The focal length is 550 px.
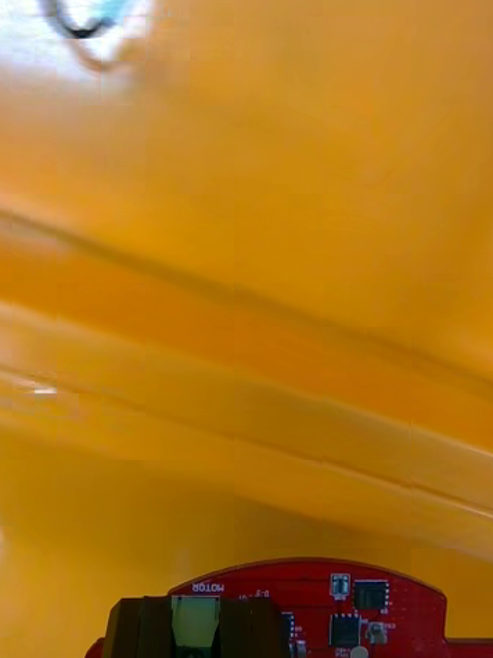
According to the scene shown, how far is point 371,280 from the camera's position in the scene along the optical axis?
0.186 m

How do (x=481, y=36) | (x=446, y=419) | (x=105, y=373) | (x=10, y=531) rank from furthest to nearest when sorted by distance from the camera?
(x=10, y=531)
(x=481, y=36)
(x=446, y=419)
(x=105, y=373)

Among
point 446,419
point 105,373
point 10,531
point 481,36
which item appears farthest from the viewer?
point 10,531

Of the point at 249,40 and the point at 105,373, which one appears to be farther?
the point at 249,40

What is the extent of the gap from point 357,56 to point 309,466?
0.387 ft

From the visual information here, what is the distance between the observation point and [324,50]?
162 millimetres

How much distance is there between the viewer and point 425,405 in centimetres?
15.3

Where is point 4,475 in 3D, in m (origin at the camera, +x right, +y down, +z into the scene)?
(-0.088, 0.053, 0.188)

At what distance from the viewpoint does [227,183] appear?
169 mm

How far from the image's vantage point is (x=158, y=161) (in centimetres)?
16.4

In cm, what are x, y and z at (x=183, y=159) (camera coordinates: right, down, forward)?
(-1.9, -5.1, 16.5)

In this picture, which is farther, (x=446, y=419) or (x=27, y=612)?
(x=27, y=612)

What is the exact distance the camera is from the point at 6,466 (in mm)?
187

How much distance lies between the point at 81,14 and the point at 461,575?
244mm

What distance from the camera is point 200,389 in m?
0.118

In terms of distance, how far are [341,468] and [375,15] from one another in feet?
0.416

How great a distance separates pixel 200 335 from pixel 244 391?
2.2 cm

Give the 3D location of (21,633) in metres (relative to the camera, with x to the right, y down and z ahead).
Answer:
(-0.092, 0.126, 0.209)

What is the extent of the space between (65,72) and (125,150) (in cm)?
2.6

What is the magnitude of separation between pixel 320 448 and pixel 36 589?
148 mm

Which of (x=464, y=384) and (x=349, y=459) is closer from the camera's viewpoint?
(x=349, y=459)

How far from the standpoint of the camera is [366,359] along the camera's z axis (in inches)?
7.07

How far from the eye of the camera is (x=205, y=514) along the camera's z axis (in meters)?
0.205
